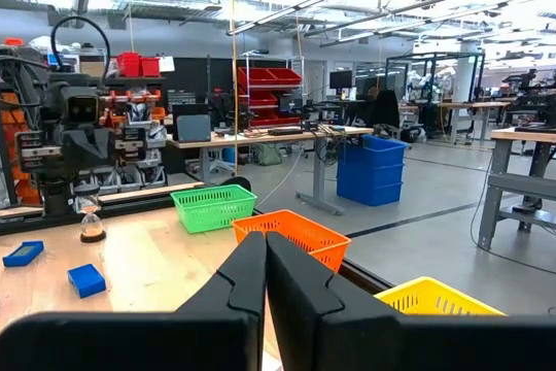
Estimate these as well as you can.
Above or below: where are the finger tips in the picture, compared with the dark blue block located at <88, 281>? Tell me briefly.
In the picture, the finger tips are above the dark blue block located at <88, 281>.
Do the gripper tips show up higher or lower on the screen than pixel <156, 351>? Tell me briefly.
The gripper tips are higher in the image.
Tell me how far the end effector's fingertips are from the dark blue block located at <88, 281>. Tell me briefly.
The distance separating the dark blue block located at <88, 281> from the fingertips is 0.410 metres.
